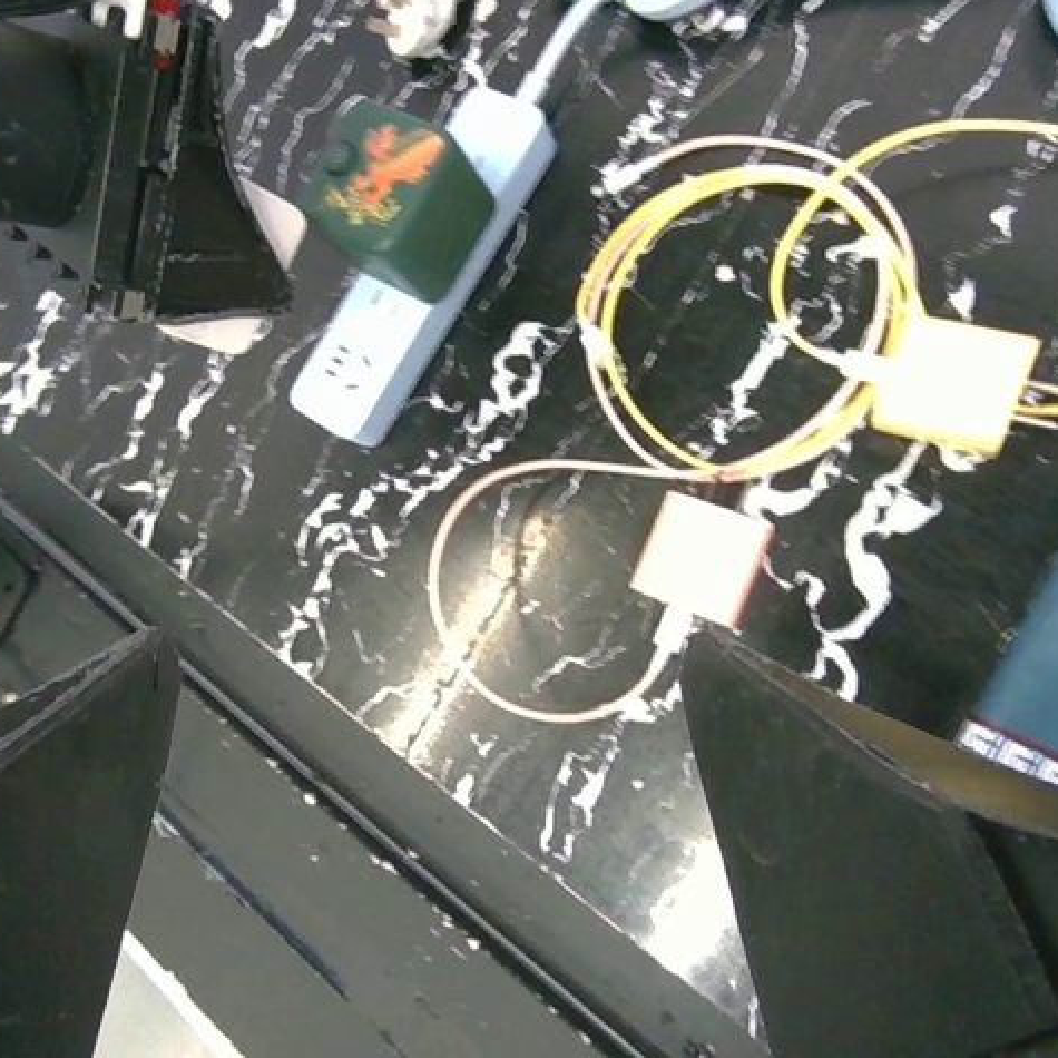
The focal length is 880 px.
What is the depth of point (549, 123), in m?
0.42
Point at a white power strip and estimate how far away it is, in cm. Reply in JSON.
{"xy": [357, 379], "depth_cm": 40.7}
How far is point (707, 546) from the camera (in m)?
0.33
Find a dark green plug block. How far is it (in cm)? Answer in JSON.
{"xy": [397, 194], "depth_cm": 34.2}
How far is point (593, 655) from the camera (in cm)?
37.2
